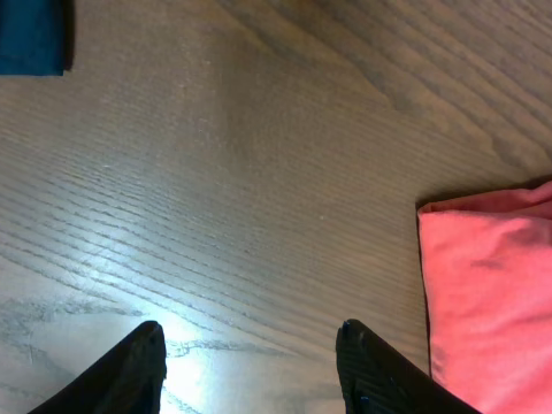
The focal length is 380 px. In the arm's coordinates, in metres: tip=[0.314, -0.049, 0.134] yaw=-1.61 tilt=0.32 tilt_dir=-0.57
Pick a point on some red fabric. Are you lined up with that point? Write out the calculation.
Red fabric: at (519, 245)
Spot straight below the gripper: (211, 219)
Gap right in the image ≈ 0.210 m
Gap up in the image ≈ -0.018 m
Image right, in the arm's axes = (cos(yaw), sin(yaw)) = (cos(-1.61), sin(-1.61)) = (-0.039, -0.999)
Image up, in the arm's axes = (-sin(yaw), cos(yaw)) = (0.999, -0.039)
Move = gap right · image right + gap up · image up = 0.210 · (-0.039, -0.999) + (-0.018) · (0.999, -0.039) = (-0.026, -0.209) m
New position = tip + move = (0.314, -0.049) + (-0.026, -0.209) = (0.288, -0.258) m
Distance to move = √((-0.026)² + (-0.209)²) = 0.211 m
Lined up (within 0.02 m)? 0.211 ≥ 0.02, so no
